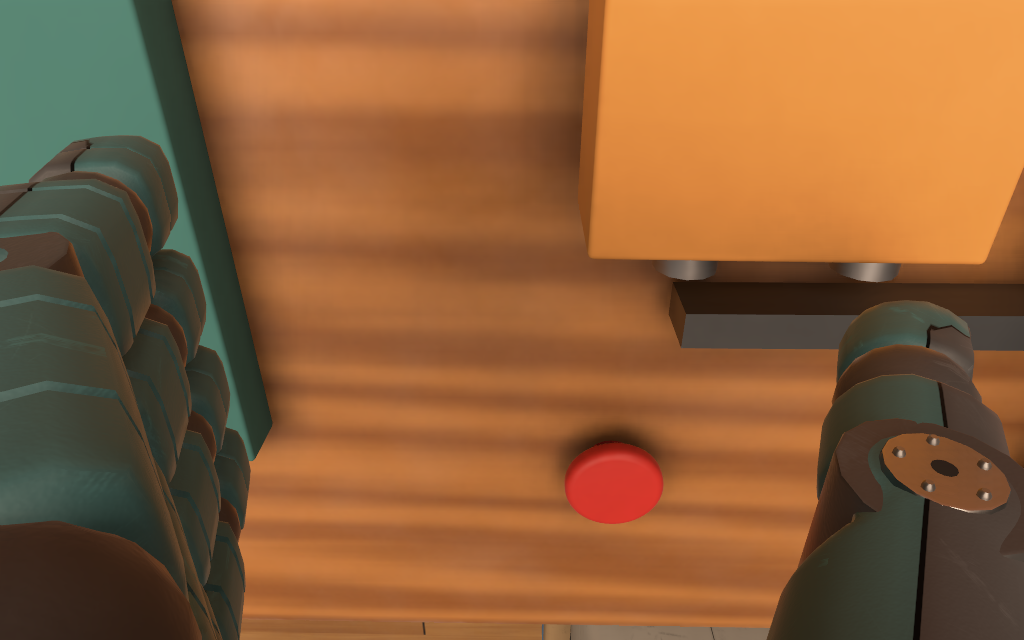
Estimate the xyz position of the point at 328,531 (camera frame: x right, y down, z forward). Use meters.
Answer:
(-0.103, 0.119, 0.373)

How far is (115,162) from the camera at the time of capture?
0.133 meters

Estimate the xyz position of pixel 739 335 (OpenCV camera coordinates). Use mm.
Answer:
(92, 6, 267)

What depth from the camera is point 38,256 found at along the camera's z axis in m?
0.090

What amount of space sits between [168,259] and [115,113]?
10.5cm

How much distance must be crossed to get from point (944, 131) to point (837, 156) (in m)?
0.028

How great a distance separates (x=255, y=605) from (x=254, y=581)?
0.023 metres

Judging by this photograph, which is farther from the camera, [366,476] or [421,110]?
[366,476]

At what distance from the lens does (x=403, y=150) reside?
0.860 feet

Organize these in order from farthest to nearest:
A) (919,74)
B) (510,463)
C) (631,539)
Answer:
(631,539), (510,463), (919,74)

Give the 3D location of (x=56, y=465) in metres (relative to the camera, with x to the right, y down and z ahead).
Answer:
(-0.037, 0.012, 0.053)

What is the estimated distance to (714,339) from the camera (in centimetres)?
26.8

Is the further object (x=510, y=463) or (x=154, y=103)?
(x=510, y=463)

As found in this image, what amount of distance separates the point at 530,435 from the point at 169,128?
0.680ft

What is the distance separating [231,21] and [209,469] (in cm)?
17.1

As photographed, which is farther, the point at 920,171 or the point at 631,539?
the point at 631,539

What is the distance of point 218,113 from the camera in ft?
0.842

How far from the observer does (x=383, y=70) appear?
247 mm

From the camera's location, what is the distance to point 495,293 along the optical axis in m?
0.294

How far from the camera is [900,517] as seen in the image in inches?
3.92

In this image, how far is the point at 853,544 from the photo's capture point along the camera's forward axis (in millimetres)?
98

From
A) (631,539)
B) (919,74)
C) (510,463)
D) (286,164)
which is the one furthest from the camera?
(631,539)

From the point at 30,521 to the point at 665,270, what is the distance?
0.236 m
